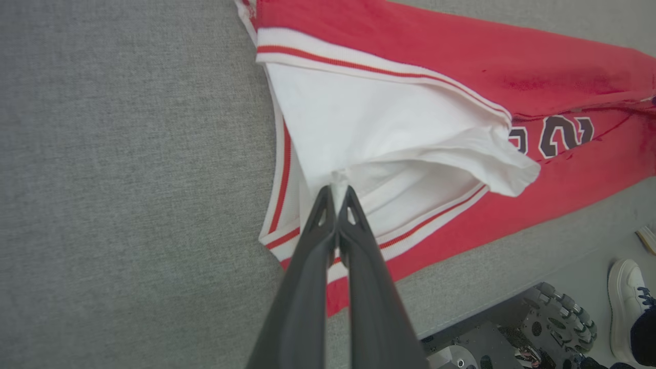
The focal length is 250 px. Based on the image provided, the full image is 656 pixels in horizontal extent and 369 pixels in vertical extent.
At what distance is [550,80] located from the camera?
20.3 cm

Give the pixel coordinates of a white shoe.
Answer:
(627, 302)

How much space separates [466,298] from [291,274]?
0.17 meters

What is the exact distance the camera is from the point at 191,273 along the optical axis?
131mm

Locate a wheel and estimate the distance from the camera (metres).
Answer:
(559, 318), 0.404 metres

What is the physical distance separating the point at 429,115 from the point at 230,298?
0.16 m

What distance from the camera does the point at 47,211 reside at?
0.378 ft

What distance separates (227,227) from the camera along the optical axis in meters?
0.14

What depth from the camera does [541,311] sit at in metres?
0.41

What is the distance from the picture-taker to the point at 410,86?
0.16m

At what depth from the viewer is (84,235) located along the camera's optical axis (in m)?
0.12

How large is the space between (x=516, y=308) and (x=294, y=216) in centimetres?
49.6

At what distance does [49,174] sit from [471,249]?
0.26m

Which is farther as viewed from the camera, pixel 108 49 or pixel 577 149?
pixel 577 149

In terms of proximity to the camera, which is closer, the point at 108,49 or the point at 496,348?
the point at 108,49

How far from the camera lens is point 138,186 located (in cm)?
12.7

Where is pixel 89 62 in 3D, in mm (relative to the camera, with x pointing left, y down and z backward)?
(126, -60, -126)

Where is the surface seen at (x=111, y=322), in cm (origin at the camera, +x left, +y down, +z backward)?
(10.8, 7.4, -12.0)

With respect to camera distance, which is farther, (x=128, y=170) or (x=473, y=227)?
(x=473, y=227)
